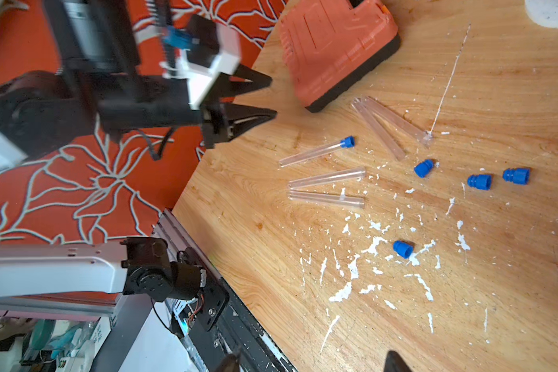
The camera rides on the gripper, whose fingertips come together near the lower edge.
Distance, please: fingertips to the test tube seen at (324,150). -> Roughly 0.401 m
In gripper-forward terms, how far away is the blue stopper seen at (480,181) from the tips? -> Roughly 0.217 m
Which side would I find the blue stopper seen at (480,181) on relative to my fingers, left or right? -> Right
